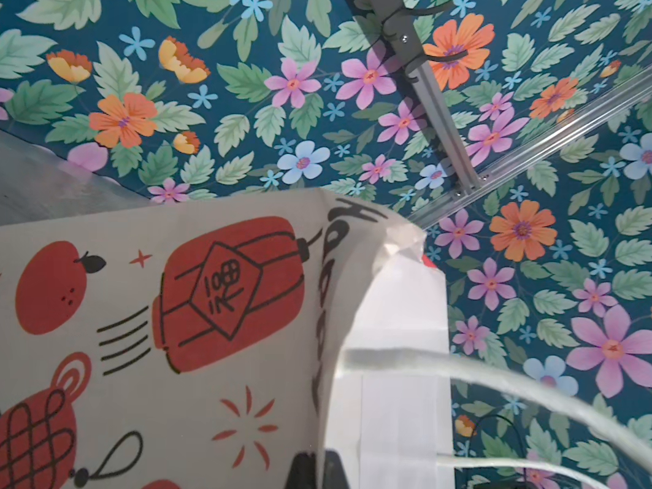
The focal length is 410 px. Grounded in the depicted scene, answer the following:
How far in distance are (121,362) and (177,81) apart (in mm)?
410

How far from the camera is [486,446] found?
30.07 inches

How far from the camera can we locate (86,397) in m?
0.140

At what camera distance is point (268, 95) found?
53.6 cm

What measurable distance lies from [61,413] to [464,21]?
0.580 meters

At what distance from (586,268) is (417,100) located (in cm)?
43.5

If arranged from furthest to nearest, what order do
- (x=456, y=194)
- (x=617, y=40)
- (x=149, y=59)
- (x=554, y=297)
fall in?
(x=456, y=194) > (x=554, y=297) > (x=617, y=40) > (x=149, y=59)

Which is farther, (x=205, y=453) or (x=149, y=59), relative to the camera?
(x=149, y=59)

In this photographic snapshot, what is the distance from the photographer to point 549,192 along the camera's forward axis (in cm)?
82.1

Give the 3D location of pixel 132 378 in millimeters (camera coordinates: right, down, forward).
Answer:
(-66, 42, 138)

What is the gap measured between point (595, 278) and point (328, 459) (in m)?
0.815

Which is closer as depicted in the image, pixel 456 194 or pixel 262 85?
pixel 262 85

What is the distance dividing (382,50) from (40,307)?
493 mm

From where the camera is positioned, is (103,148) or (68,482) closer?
(68,482)

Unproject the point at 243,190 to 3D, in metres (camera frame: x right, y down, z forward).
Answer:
(-0.135, -0.082, 0.663)

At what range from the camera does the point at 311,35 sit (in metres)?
0.488

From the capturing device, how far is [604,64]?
0.707m

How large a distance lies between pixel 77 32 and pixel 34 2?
0.039 metres

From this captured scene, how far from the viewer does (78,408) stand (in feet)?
0.456

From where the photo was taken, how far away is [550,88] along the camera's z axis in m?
0.712

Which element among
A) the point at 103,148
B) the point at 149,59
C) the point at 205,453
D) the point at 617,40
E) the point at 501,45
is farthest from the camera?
the point at 617,40

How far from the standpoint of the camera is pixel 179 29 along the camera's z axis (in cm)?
42.9

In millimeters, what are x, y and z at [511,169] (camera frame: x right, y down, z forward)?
(380, -145, 848)
